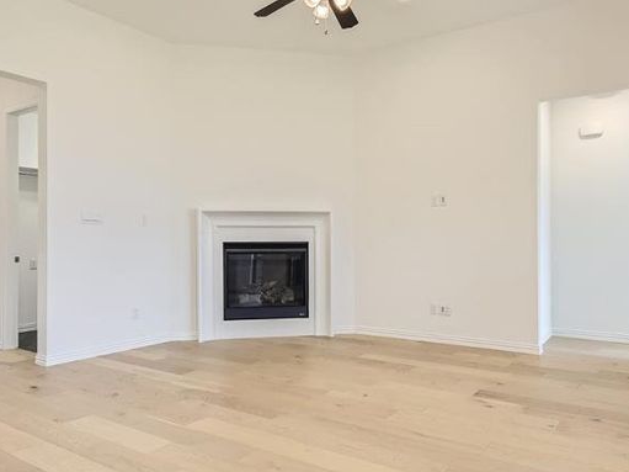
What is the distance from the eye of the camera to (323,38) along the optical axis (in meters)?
5.14

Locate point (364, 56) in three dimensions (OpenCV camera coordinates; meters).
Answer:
(0.60, -2.04, 5.44)

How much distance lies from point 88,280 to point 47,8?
7.86 ft

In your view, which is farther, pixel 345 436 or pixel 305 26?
pixel 305 26

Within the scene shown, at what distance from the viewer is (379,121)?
5352mm

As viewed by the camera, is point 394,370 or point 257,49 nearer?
point 394,370

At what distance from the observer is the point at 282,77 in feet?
18.3

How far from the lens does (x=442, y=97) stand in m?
4.87

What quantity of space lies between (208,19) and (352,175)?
211cm

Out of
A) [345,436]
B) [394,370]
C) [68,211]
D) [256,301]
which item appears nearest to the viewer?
[345,436]

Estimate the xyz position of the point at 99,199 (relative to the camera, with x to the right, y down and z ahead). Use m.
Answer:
(-1.98, -0.36, 5.00)

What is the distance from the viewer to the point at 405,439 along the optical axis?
8.56 ft

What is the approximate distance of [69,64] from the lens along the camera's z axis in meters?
4.76

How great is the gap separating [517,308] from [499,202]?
104 centimetres

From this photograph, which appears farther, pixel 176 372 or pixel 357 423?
pixel 176 372

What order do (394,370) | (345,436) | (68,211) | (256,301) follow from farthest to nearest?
(256,301) > (68,211) > (394,370) > (345,436)

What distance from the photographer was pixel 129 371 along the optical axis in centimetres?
434

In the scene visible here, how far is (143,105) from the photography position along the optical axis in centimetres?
535

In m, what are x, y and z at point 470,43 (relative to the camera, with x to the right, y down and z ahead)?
(1.58, -1.94, 4.66)

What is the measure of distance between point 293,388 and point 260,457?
43.4 inches

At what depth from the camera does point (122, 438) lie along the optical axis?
2.91 meters

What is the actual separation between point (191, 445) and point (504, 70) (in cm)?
405

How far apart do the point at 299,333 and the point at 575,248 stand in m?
3.22
